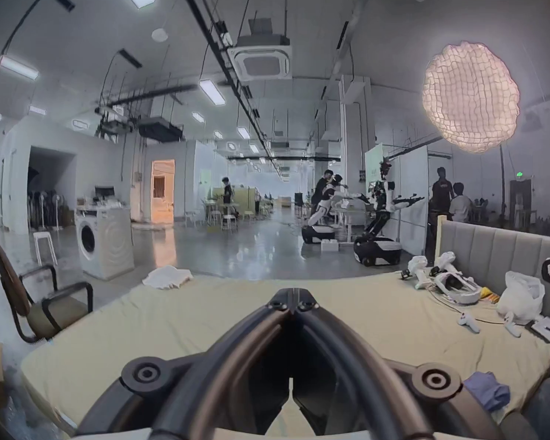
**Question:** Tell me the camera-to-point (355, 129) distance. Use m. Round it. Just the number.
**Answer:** 6.0

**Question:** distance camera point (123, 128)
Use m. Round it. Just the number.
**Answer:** 5.7

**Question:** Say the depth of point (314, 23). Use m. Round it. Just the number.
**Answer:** 3.4

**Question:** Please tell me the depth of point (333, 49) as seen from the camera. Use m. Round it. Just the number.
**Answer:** 4.4

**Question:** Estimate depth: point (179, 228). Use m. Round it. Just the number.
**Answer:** 6.0

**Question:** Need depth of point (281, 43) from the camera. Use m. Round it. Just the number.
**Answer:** 2.5

